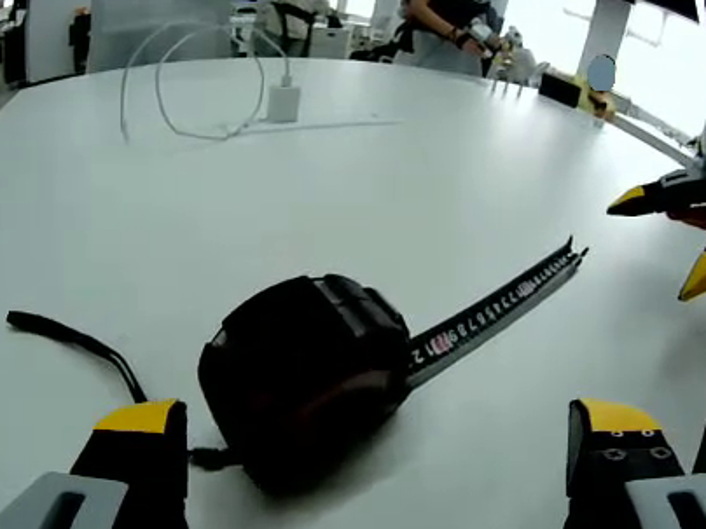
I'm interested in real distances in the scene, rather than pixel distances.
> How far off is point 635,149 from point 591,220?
roughly 102.2 cm
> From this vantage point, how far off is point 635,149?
Close to 105.3 cm.
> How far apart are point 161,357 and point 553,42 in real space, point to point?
~626.8 cm
